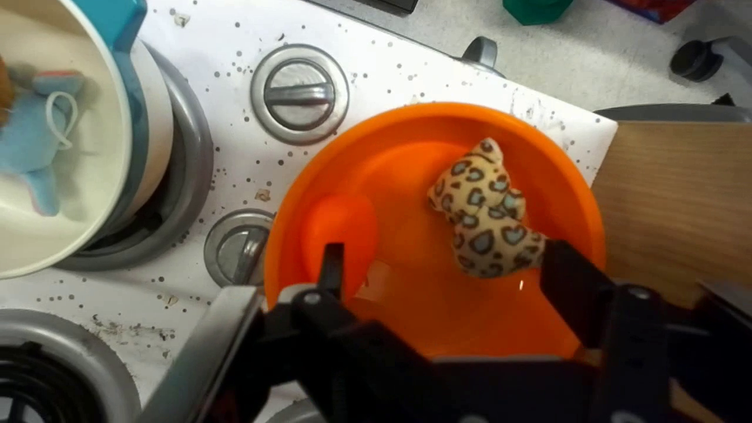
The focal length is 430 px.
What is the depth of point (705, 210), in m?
0.188
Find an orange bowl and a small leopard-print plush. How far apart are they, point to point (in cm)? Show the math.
Orange bowl: pixel (431, 114), depth ~ 19.4 cm
Small leopard-print plush: pixel (485, 217), depth ~ 20.5 cm
Difference across the image ~ 5.4 cm
Depth difference = 20.5 - 19.4 = 1.1 cm
Total distance = sqrt(difference across the image**2 + depth difference**2) = sqrt(5.4**2 + 1.1**2) = 5.5 cm
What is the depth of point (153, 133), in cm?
18.7
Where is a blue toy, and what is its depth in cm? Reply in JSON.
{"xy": [36, 130], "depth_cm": 19.6}
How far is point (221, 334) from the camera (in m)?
0.096
